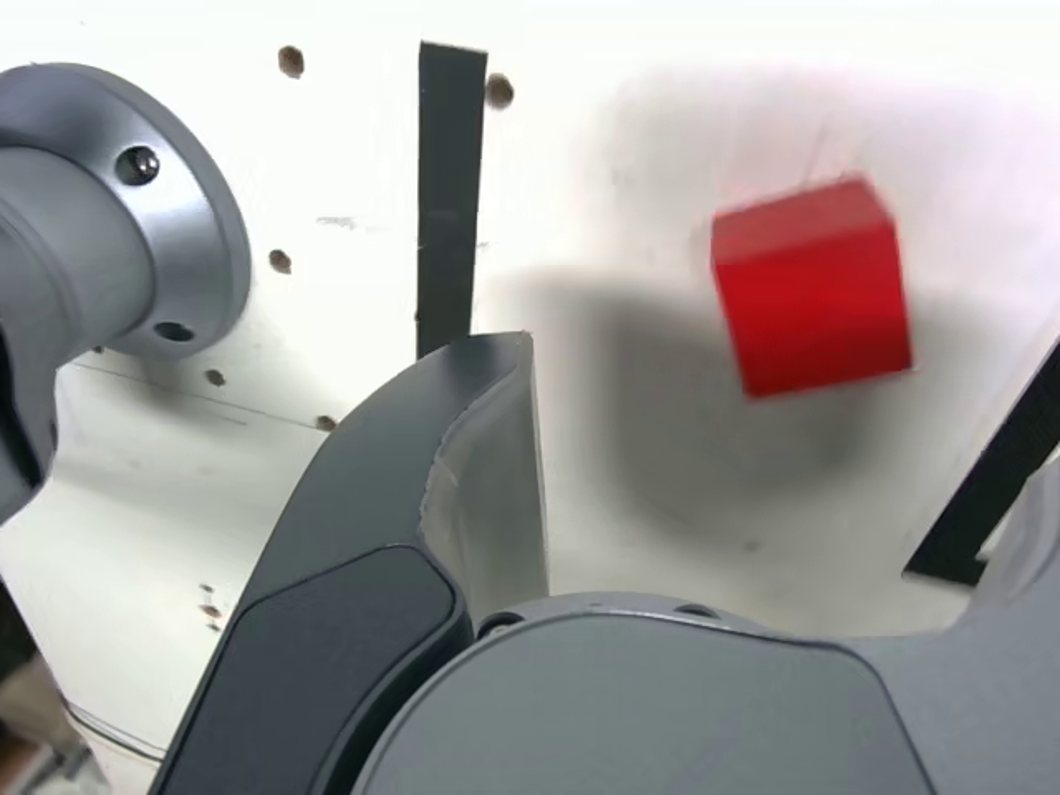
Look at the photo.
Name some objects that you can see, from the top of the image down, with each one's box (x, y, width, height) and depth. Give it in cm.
1. black tape strip: [416, 43, 71, 315], 18.3 cm
2. red cube: [712, 179, 201, 219], 14.8 cm
3. black tape strip: [906, 348, 154, 238], 19.6 cm

